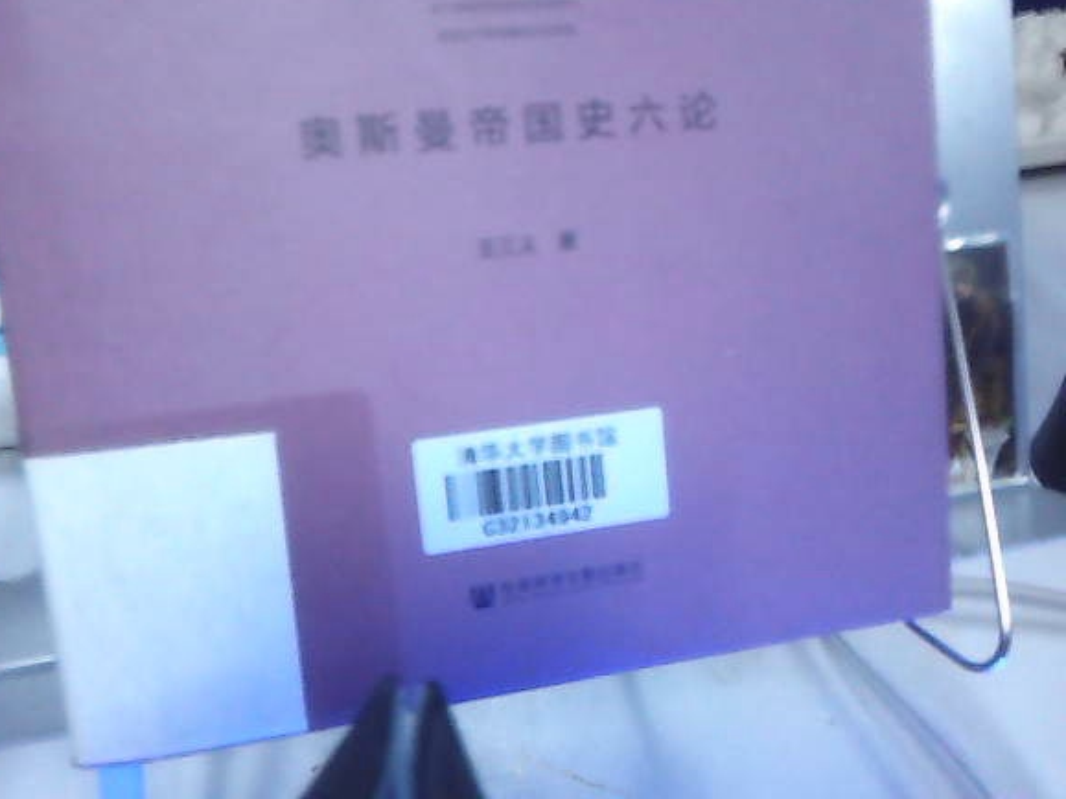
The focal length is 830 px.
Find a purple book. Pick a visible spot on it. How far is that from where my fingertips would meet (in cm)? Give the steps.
Where the fingertips would meet: pixel (410, 694), depth: about 9.5 cm
Purple book: pixel (442, 284), depth: about 12.7 cm
Ahead = object depth - fingertip depth = 12.7 - 9.5 = 3.2 cm
Right of the fingertips: about 0.2 cm
Down from the fingertips: about -4.9 cm
Total distance = sqrt(ahead^2 + right^2 + down^2) = sqrt(3.2^2 + 0.2^2 + (-4.9)^2) = 5.9 cm
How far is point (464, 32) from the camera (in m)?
0.123
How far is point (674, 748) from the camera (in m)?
0.224
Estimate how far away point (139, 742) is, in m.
0.125
